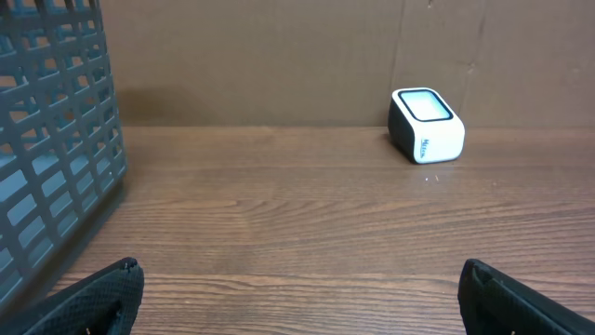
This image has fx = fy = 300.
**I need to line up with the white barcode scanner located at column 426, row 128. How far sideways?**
right: 19.5 centimetres

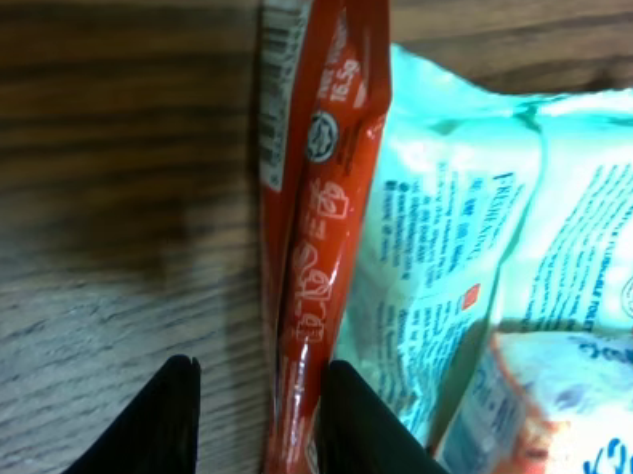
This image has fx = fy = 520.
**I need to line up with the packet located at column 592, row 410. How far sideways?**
right: 5.9 centimetres

